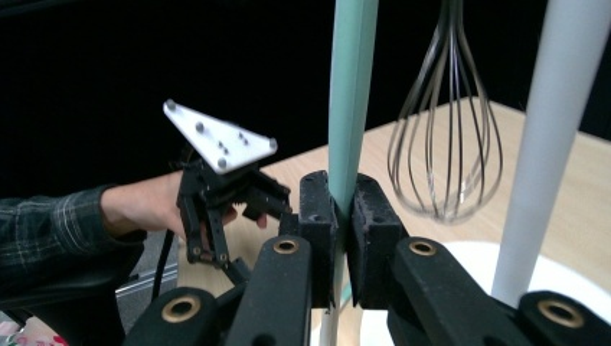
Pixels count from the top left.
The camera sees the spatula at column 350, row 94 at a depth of 7.4 centimeters.
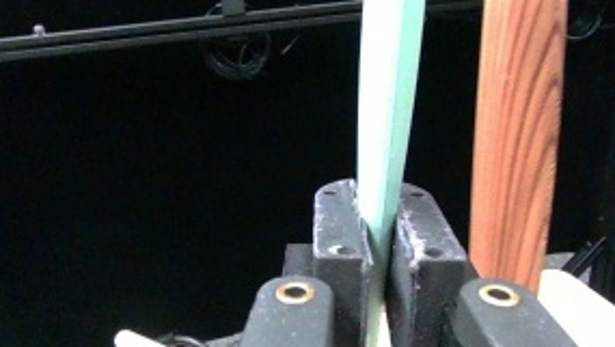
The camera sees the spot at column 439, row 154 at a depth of 117.3 centimeters.
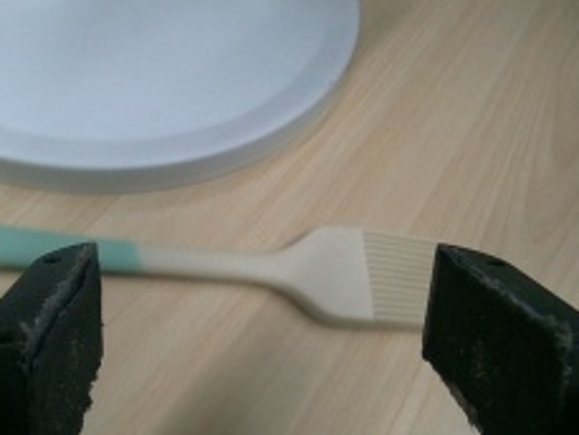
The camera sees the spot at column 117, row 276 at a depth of 15.4 centimeters.
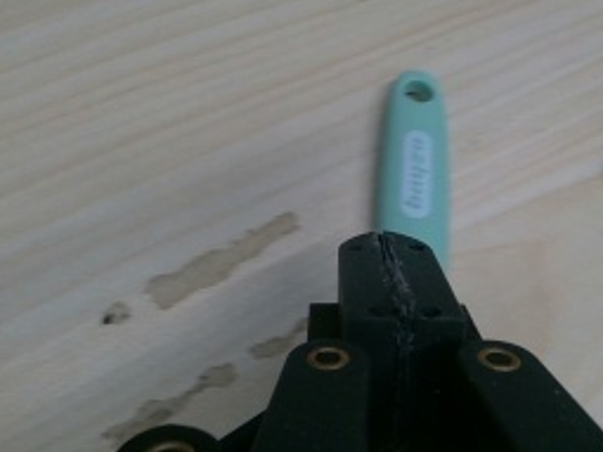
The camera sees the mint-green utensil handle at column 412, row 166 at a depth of 13.0 centimeters.
